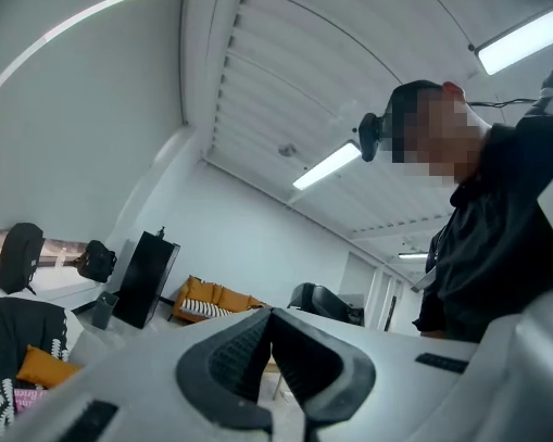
Between point [243, 189] and point [310, 139], what's closest to the camera? Return JSON.

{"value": "point [310, 139]"}

Tell me: point [271, 120] or point [313, 307], which is nearer the camera? Return JSON.

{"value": "point [313, 307]"}

Which sits in front relative to the camera, point [199, 243] or point [339, 125]? Return JSON.

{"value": "point [339, 125]"}

Please tell me the depth of point [127, 225] as seen from the camera. (in metres) Return JSON.

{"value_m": 1.48}

Roughly how far is point [339, 125] from point [313, 307] in the actual scene in metres? Return JSON.

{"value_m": 2.01}

Any idea how far point [271, 120] is from point [243, 189] in metres? Return JSON.

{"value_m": 1.51}

